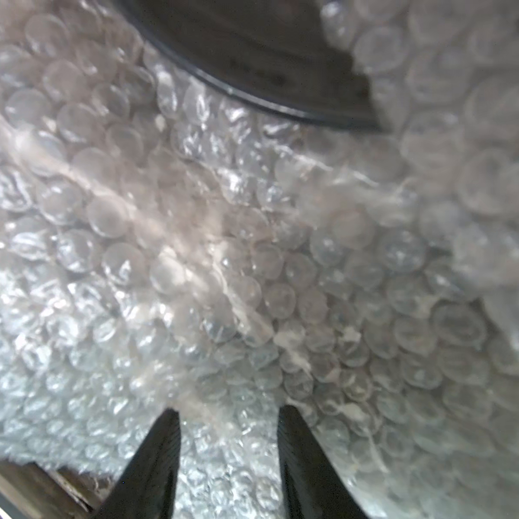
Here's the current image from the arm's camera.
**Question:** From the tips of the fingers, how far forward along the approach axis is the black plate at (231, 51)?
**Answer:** 1.6 cm

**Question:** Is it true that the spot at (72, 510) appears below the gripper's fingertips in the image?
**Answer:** yes

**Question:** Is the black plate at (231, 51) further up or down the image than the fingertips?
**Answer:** up

